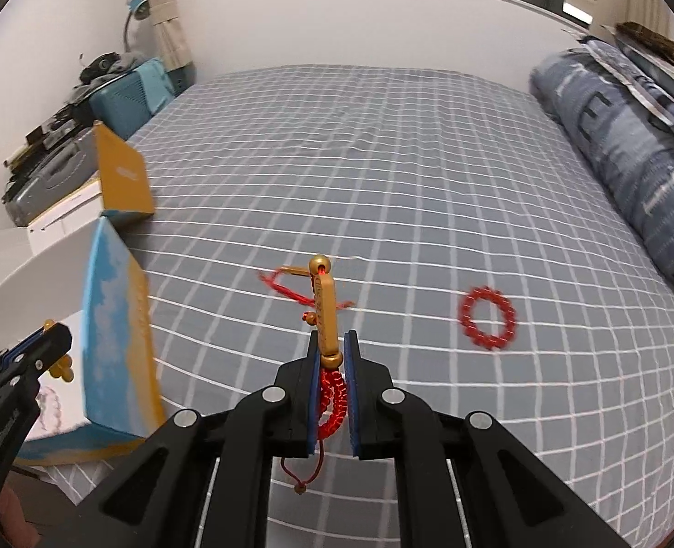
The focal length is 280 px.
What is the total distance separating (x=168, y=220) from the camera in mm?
415

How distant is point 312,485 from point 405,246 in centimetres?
28.7

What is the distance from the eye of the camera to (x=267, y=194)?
44.1cm

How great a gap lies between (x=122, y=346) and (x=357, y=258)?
277 mm

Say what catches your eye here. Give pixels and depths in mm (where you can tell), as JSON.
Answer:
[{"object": "red bead bracelet", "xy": [488, 319]}, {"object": "gold bar", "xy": [327, 316], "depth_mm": 94}, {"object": "box", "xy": [113, 330], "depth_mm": 194}, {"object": "blue patterned pillow", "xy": [628, 155]}]

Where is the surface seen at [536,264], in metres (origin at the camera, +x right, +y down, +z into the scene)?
(0.276, -0.013, 0.321)

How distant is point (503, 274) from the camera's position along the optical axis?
1.026 ft

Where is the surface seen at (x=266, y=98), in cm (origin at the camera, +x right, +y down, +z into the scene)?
(-22.1, -55.1, 75.0)

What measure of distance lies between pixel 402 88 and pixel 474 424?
93.1cm

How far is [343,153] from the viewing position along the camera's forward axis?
1.710ft

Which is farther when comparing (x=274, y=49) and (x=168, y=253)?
(x=274, y=49)

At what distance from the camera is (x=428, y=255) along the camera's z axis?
1.116ft

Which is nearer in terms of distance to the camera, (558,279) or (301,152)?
(558,279)

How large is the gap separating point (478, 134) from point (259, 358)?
693 mm

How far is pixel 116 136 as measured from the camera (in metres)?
0.273

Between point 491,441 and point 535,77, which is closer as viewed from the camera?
point 491,441

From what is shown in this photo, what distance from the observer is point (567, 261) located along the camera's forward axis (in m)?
0.320

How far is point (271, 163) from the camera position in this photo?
1.685 feet
